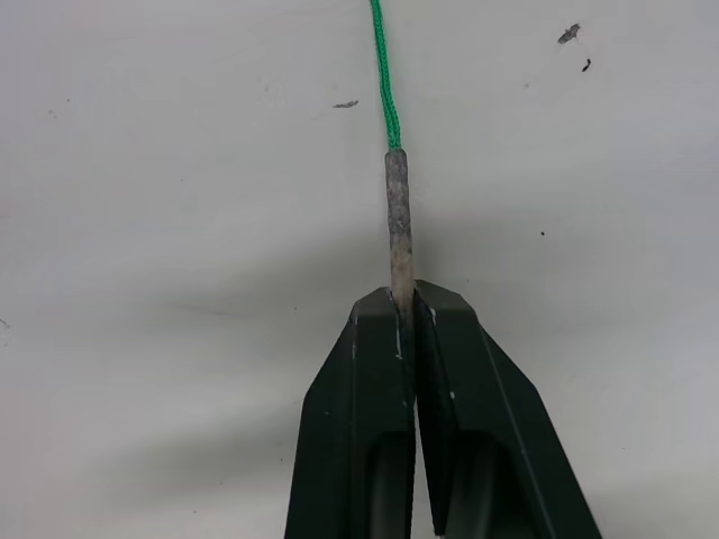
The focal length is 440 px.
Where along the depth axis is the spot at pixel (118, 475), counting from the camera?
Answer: 9.5cm.
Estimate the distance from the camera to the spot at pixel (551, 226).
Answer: 10.8cm.
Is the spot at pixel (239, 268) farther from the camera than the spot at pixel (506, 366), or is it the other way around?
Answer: The spot at pixel (239, 268).
